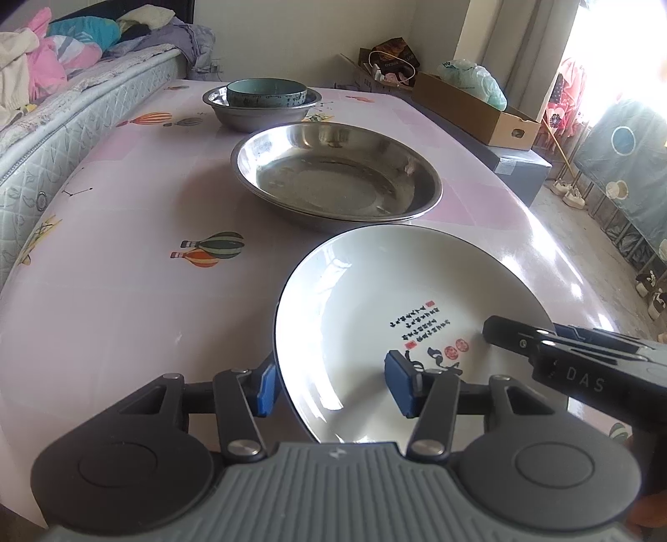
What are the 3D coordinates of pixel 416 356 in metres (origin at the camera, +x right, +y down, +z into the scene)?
(0.048, 0.043, 0.179)

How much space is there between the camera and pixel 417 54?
1.404 metres

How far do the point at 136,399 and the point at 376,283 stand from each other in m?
0.157

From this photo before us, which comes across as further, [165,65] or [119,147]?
[165,65]

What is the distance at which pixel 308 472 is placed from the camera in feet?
0.175

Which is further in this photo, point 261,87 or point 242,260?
point 261,87

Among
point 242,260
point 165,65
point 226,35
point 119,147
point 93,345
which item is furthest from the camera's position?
point 226,35

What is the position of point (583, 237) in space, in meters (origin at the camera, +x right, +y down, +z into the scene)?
(1.509, -0.284, 1.437)

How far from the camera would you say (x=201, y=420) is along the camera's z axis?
13.7cm

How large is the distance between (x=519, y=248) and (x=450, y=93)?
31.23 inches

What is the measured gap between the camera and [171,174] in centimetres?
28.4

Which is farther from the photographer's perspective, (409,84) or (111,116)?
(409,84)

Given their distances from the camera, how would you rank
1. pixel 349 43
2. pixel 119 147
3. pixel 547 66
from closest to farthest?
pixel 119 147 → pixel 547 66 → pixel 349 43

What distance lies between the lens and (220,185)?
11.04 inches

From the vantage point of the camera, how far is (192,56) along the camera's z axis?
1.118 metres

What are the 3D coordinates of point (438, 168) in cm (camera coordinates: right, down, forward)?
(13.9, -15.7, 38.5)

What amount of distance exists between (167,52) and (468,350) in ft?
5.100

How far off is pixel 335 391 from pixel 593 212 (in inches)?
100.25

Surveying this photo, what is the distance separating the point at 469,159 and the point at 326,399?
0.450 m

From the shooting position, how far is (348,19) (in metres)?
1.353

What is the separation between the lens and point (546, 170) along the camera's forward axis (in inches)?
34.09

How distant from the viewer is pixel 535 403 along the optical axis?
7.2 centimetres

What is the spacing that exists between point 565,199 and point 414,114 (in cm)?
185.3
